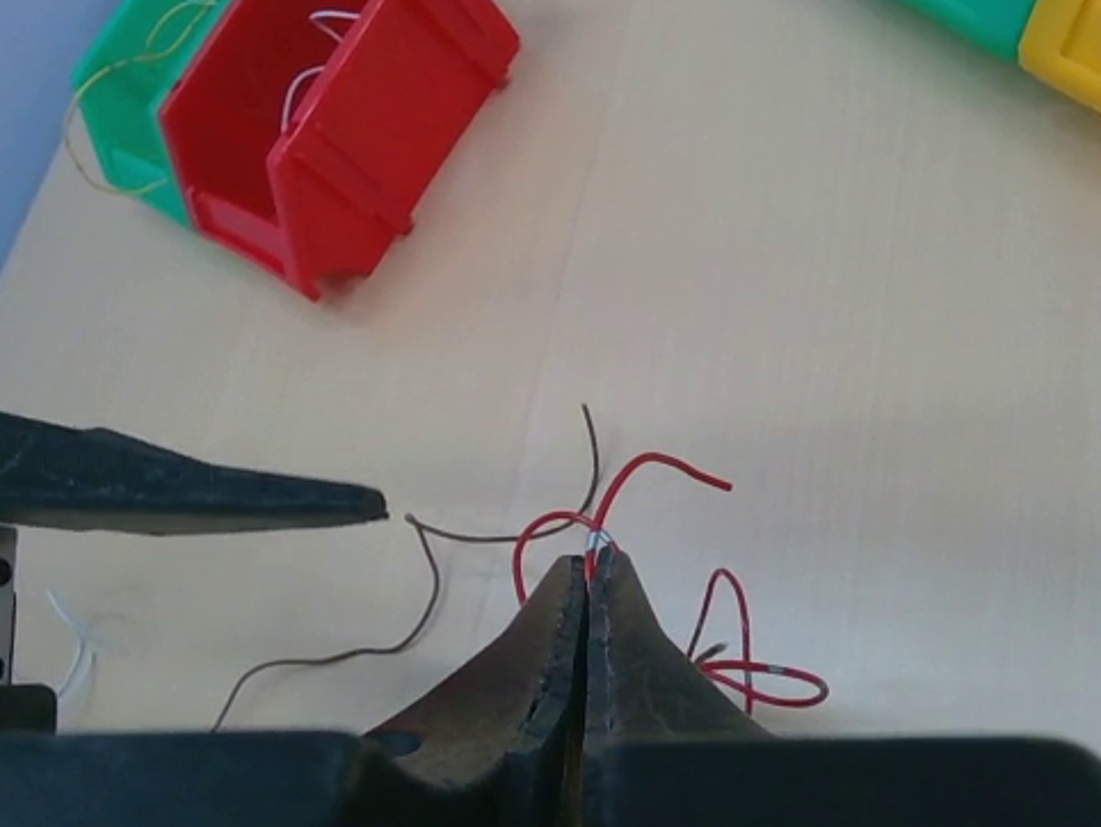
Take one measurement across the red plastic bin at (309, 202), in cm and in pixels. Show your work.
True size ≈ 13.6 cm
Opposite edges: (229, 5), (449, 152)
Size in the image = √((449 - 229)² + (152 - 5)²) = 265 px
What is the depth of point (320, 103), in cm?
38.4
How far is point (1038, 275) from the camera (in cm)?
28.5
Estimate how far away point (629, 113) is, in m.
0.40
